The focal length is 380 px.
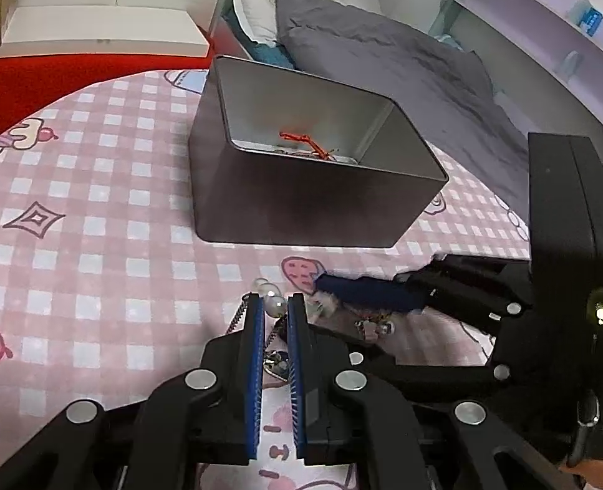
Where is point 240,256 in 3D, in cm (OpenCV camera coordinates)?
(-3.3, 0.6, 21.0)

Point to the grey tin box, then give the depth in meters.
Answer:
(305, 199), 0.199 meters

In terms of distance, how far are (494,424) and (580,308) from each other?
0.040 m

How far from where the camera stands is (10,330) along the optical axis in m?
0.130

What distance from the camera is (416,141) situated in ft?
0.821

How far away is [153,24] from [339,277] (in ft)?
3.766

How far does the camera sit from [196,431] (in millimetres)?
70

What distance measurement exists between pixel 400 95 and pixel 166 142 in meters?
0.918

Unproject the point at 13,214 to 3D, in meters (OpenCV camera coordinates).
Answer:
(-0.150, -0.012, 0.160)

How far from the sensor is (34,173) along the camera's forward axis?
0.180 meters

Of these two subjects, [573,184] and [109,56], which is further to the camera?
[109,56]

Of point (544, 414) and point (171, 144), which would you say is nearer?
point (544, 414)

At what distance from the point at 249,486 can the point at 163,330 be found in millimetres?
80

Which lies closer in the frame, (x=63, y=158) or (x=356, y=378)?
(x=356, y=378)

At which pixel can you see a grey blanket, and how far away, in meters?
[398, 56], 1.194 meters

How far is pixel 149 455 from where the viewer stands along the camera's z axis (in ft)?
0.187

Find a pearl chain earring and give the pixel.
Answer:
[267, 302]

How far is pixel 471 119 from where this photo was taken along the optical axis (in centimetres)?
112.5

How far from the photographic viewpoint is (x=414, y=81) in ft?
3.671

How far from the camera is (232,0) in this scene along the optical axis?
107.3 centimetres
